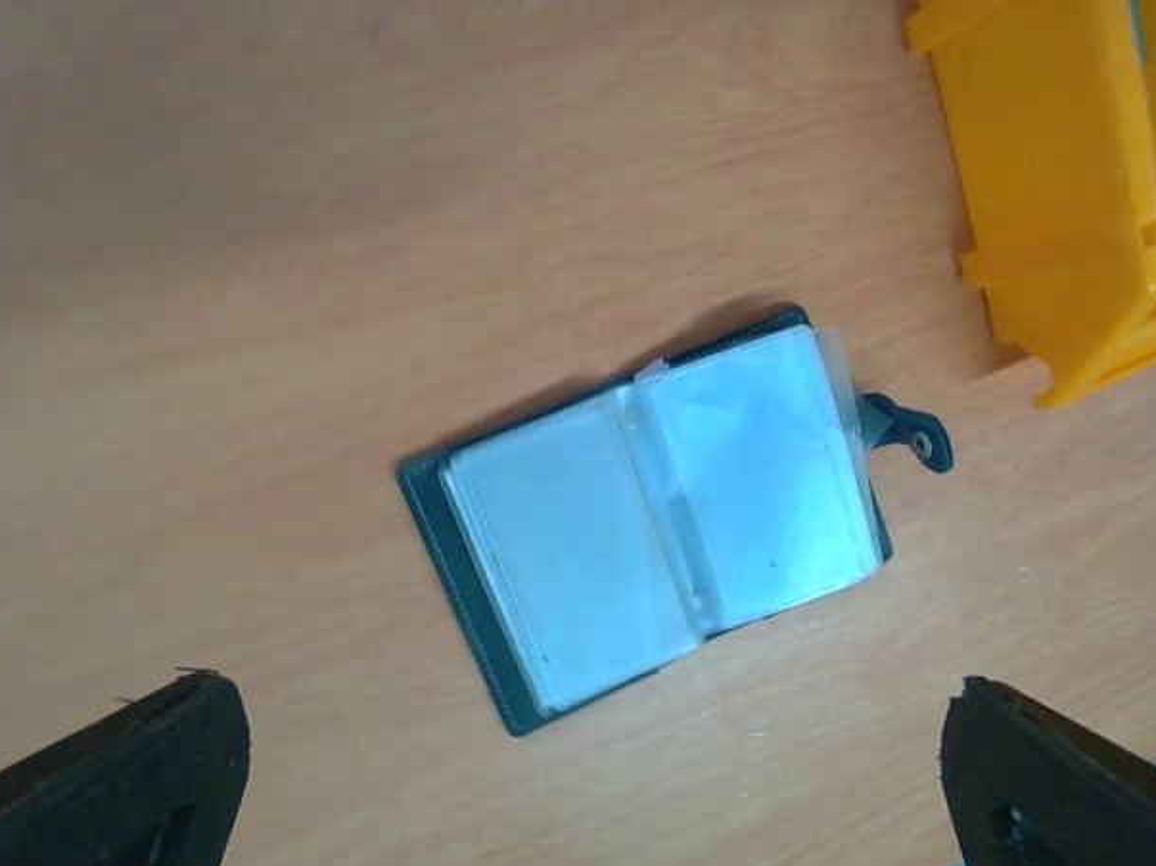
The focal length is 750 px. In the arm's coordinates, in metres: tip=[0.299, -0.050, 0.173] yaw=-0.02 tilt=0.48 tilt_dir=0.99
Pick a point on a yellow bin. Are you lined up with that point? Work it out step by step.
Yellow bin: pixel (1074, 96)
Going straight down, the gripper lands at: (466, 532)
Error right in the image ≈ 0.177 m
Error up in the image ≈ 0.139 m
Image right, in the arm's axes = (cos(yaw), sin(yaw)) = (cos(-0.02), sin(-0.02)) = (1.000, -0.020)
Image up, in the arm's axes = (-sin(yaw), cos(yaw)) = (0.020, 1.000)
Move = error right · image right + error up · image up = 0.177 · (1.000, -0.020) + 0.139 · (0.020, 1.000) = (0.180, 0.135) m
Target = tip + move = (0.299, -0.050) + (0.180, 0.135) = (0.479, 0.085) m
Length of the move = √(0.180² + 0.135²) = 0.225 m
Lined up (within 0.02 m)? 0.225 ≥ 0.02, so no
